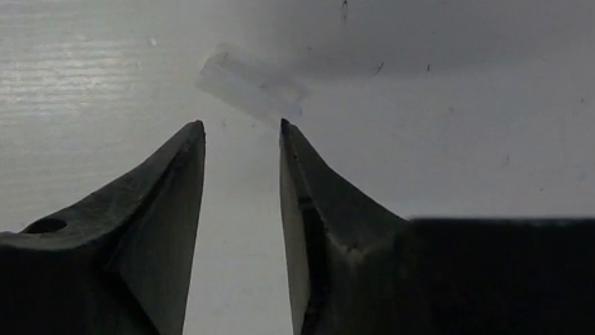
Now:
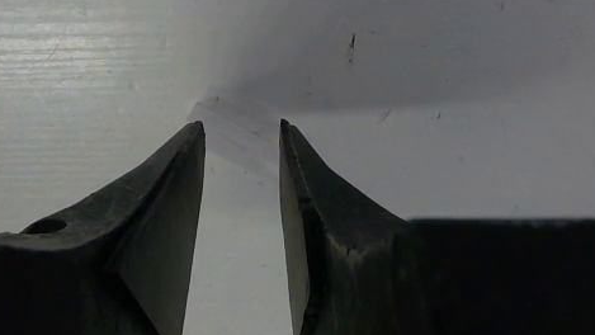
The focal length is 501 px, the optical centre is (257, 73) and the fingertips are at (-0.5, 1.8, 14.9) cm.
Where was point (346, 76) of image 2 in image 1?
[342, 32]
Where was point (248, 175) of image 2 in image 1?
[256, 127]
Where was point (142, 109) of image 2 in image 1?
[161, 74]
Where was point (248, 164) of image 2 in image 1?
[256, 113]
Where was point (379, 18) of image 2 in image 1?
out of view
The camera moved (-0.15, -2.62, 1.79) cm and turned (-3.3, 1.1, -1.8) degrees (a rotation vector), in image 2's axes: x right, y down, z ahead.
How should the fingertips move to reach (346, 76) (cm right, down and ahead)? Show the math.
Match in image 1: (342, 32)
Lens distortion: small
Corrected for the turn = (342, 32) rotated by (3.3, -1.1, 1.8) degrees = (334, 6)
Disparity in y = 6 - 76 = -70 px
Pixels from centre = 6 - 73 = -67 px
Depth = (focal length * move down - pixels from centre * move ahead) / disparity = (501 * (-2.62) - (-67) * 1.79) / (-70) = (-1312.62 - (-119.93)) / (-70) = -1192.69 / (-70) = 17.0 cm
Right of the camera = (x - centre x) * depth / focal length = (346 - 257) * 17.0 / 501 = 3.0 cm
Down from the camera = (y - centre y) * depth / focal length = (76 - 73) * 17.0 / 501 = 0.1 cm
Offset = (right, down, depth) - fingertips = (3.0, 0.1, 17.0) - (-0.5, 1.8, 14.9) = (3.5, -1.7, 2.1) cm
Would closing now pinch that exact spot? no
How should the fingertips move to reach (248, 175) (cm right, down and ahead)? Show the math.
Match in image 1: (256, 127)
Lens distortion: small
Corrected for the turn = (256, 127) rotated by (3.3, -1.1, 1.8) degrees = (245, 98)
Disparity in y = 98 - 175 = -77 px
Pixels from centre = 98 - 73 = 25 px
Depth = (focal length * move down - pixels from centre * move ahead) / disparity = (501 * (-2.62) - 25 * 1.79) / (-77) = (-1312.62 - 44.75) / (-77) = -1357.37 / (-77) = 17.6 cm
Right of the camera = (x - centre x) * depth / focal length = (248 - 257) * 17.6 / 501 = -0.3 cm
Down from the camera = (y - centre y) * depth / focal length = (175 - 73) * 17.6 / 501 = 3.6 cm
Offset = (right, down, depth) - fingertips = (-0.3, 3.6, 17.6) - (-0.5, 1.8, 14.9) = (0.2, 1.8, 2.7) cm
Would closing now pinch that exact spot? no
